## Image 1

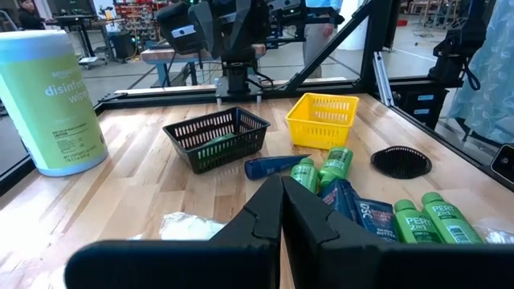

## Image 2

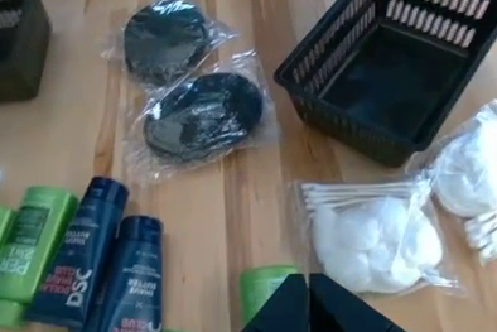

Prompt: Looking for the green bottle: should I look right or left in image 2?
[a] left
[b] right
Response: [a]

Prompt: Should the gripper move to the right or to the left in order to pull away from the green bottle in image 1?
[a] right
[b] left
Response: [b]

